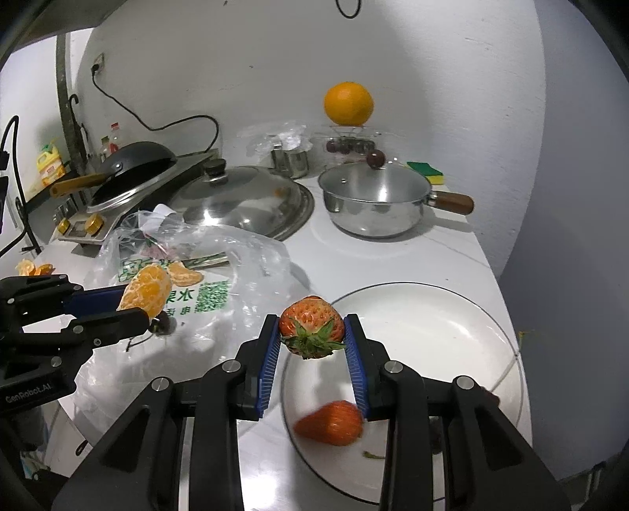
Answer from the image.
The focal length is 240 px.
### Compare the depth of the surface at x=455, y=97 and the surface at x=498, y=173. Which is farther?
the surface at x=498, y=173

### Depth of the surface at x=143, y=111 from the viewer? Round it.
59 centimetres

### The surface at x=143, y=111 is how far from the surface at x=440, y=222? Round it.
96 centimetres

